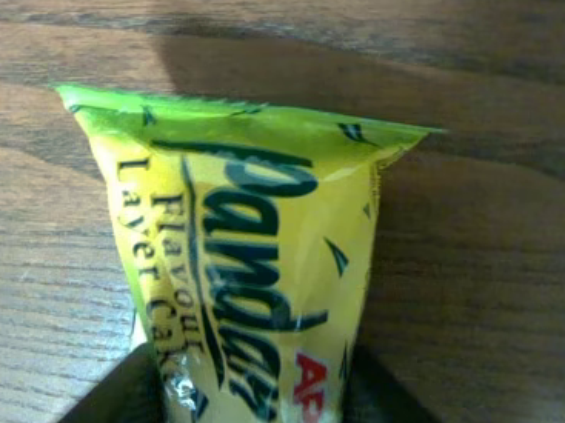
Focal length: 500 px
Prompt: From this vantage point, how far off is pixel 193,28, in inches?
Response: Maybe 4 in.

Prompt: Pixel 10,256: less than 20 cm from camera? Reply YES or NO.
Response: YES

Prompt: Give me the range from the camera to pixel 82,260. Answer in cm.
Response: It's roughly 11 cm from the lens.

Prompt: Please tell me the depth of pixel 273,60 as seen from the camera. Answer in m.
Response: Estimated at 0.10 m.

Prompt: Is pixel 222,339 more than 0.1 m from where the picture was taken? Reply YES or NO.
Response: NO

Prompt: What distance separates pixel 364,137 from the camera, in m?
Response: 0.08 m from the camera.

